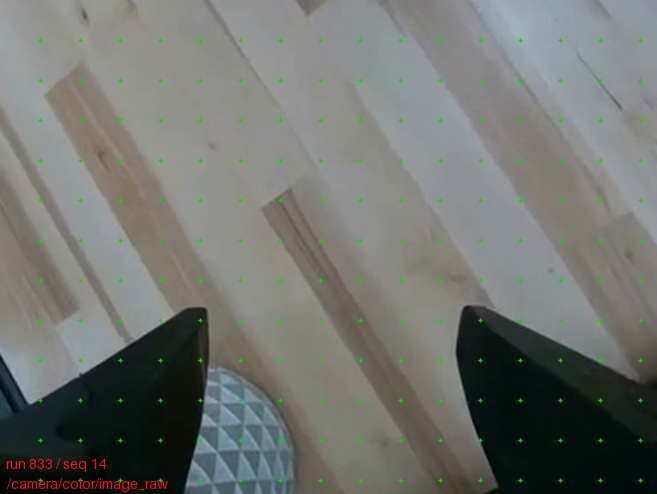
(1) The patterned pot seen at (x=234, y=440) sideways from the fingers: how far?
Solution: That's 3.7cm left.
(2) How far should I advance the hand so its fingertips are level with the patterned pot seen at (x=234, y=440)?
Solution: Around 14.2cm forward.
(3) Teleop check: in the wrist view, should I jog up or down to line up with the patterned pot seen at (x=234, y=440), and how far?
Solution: Jog 14.7cm down.
